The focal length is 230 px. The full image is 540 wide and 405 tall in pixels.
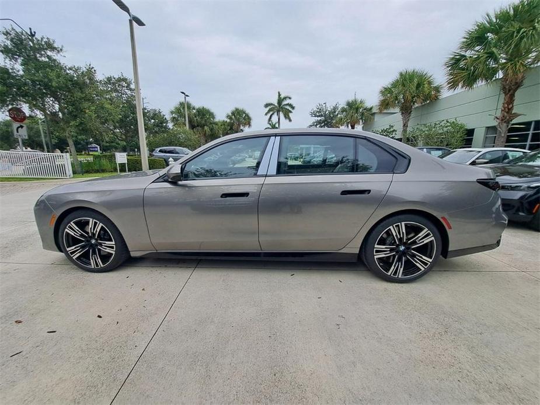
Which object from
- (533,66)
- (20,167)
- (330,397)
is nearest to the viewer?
(330,397)

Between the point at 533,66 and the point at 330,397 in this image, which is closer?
the point at 330,397

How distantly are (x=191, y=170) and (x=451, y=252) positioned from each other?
2.90 m

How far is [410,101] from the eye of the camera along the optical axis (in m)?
15.2

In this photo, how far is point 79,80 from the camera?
1175 centimetres

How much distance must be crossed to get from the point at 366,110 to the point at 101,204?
27083 millimetres

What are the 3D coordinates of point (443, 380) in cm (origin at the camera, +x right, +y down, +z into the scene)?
(108, 111, 143)

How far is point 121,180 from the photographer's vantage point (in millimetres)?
2600

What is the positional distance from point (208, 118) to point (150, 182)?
103ft

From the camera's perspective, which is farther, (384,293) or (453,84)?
(453,84)

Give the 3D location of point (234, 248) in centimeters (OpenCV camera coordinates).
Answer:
(-39, 50, 252)

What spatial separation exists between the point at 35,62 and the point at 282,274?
53.5 ft

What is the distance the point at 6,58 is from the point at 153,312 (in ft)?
54.7

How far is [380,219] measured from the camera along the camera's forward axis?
2.37m

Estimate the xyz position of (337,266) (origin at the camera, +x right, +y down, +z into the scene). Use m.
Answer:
(0.82, 0.79, 2.80)

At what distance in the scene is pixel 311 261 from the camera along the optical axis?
2496 mm

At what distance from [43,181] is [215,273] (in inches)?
480

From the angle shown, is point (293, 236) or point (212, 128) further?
point (212, 128)

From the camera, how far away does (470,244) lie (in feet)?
7.85

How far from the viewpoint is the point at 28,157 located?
1103 centimetres

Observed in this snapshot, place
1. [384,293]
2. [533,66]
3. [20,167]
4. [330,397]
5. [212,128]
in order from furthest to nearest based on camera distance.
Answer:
[212,128] > [20,167] > [533,66] > [384,293] > [330,397]

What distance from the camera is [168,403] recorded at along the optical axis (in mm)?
1307

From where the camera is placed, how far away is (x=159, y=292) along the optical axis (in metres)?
2.32
